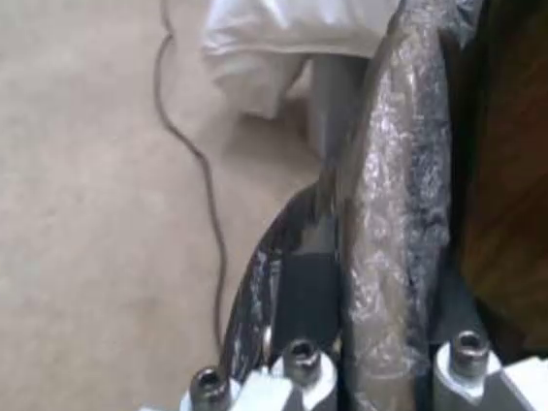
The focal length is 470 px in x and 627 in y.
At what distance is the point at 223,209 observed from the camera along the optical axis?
2.732 feet

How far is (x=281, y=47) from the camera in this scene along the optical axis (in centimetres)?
78.6

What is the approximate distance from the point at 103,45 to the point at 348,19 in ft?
2.394

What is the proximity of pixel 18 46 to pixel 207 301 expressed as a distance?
79.9 centimetres

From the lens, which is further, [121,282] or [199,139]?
[199,139]

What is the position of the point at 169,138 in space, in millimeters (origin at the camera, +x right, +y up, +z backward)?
(-204, 99, -967)

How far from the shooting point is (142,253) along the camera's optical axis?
0.765 metres

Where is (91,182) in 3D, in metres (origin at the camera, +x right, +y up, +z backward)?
(-0.319, 0.030, -0.872)

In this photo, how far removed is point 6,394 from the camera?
2.000ft

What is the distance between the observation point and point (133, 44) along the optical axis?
1213 mm

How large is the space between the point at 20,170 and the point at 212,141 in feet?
1.119

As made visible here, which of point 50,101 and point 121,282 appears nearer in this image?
point 121,282

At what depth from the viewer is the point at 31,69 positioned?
1.123 m

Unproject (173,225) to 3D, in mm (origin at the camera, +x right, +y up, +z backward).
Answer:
(-165, -25, -805)

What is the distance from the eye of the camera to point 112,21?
1289 millimetres

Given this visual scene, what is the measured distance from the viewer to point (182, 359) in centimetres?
64.2

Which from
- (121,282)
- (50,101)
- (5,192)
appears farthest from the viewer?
(50,101)

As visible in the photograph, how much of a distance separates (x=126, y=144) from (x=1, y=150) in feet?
0.720

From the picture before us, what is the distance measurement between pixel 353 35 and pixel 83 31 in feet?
2.661

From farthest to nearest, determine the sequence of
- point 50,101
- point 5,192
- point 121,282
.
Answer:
point 50,101, point 5,192, point 121,282

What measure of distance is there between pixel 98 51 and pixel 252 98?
1.505 ft

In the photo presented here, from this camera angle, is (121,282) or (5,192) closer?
(121,282)

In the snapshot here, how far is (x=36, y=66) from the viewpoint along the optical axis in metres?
1.130
